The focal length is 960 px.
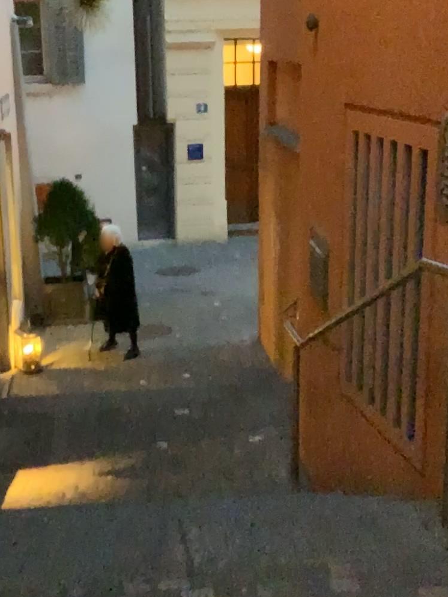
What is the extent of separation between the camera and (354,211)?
13.8 feet

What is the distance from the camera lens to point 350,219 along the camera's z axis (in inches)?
168

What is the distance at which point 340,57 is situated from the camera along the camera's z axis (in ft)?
14.0

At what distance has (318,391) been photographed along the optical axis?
4593mm

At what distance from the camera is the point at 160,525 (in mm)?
3254

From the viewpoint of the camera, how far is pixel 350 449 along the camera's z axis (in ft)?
14.6

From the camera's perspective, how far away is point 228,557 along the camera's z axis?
3.04 meters

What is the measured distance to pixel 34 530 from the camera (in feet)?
10.7

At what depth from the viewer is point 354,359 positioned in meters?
4.33
